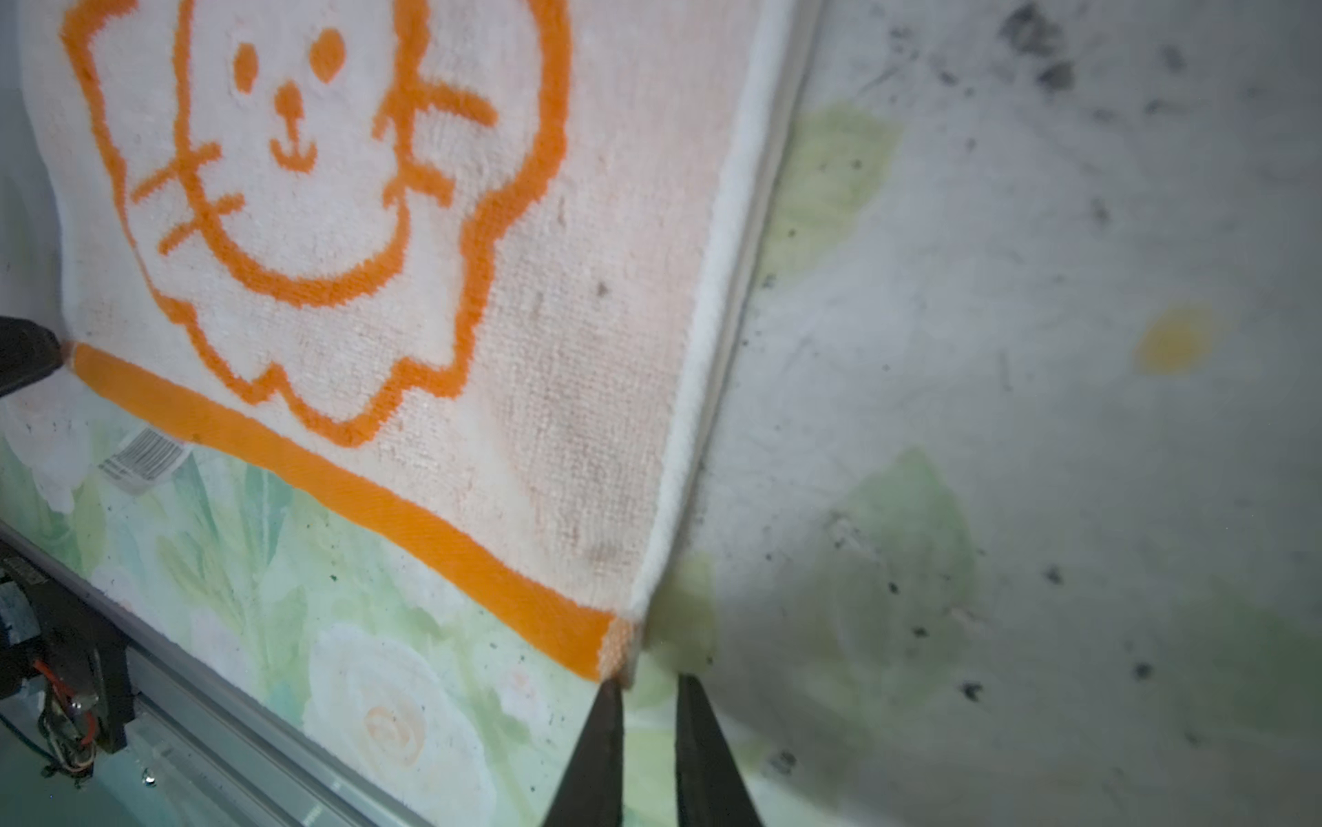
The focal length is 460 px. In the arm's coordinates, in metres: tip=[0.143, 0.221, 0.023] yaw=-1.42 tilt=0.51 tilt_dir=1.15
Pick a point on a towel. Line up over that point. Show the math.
Towel: at (410, 219)
Where the gripper would land: (668, 660)
Gap right in the picture ≈ -0.059 m
Gap up in the picture ≈ 0.093 m
Picture right, in the arm's axes = (cos(yaw), sin(yaw)) = (cos(-1.42), sin(-1.42)) = (0.150, -0.989)
Picture up, in the arm's axes = (-sin(yaw), cos(yaw)) = (0.989, 0.150)
Move = gap right × picture right + gap up × picture up = -0.059 × (0.150, -0.989) + 0.093 × (0.989, 0.150) = (0.083, 0.072) m
Goal = tip + move = (0.143, 0.221) + (0.083, 0.072) = (0.226, 0.293) m
Length of the move = √(0.083² + 0.072²) = 0.110 m
Lined up already (within 0.02 m)? 0.110 ≥ 0.02, so no
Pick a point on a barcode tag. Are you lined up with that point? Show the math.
Barcode tag: at (149, 455)
Where the gripper would land: (668, 660)
Gap right in the picture ≈ -0.226 m
Gap up in the picture ≈ 0.026 m
Picture right, in the arm's axes = (cos(yaw), sin(yaw)) = (cos(-1.42), sin(-1.42)) = (0.150, -0.989)
Picture up, in the arm's axes = (-sin(yaw), cos(yaw)) = (0.989, 0.150)
Move = gap right × picture right + gap up × picture up = -0.226 × (0.150, -0.989) + 0.026 × (0.989, 0.150) = (-0.008, 0.227) m
Goal = tip + move = (0.143, 0.221) + (-0.008, 0.227) = (0.135, 0.448) m
Length of the move = √((-0.008)² + 0.227²) = 0.227 m
Lined up (within 0.02 m)? 0.227 ≥ 0.02, so no
